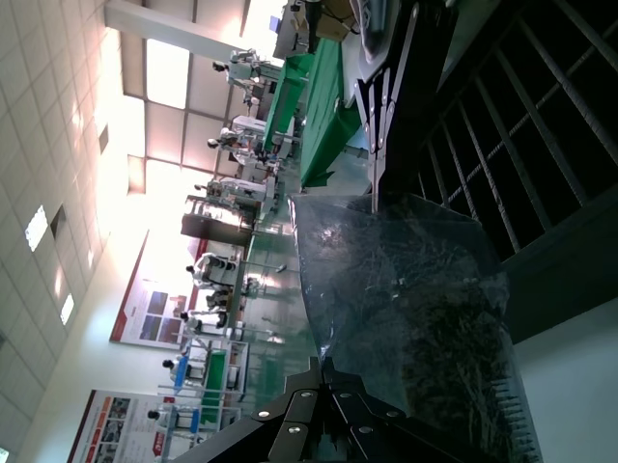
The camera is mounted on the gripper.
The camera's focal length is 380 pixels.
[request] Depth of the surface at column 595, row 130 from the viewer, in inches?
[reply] Its depth is about 11.9 in.
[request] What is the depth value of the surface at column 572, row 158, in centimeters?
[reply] The surface at column 572, row 158 sits about 32.2 cm away.
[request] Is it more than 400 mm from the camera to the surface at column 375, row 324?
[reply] no
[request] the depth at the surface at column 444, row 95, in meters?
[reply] 0.528 m or so.
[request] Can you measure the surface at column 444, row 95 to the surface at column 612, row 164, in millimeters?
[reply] Around 281 mm, point to point.
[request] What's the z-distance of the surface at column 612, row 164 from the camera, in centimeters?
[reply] Estimated at 28.7 cm.
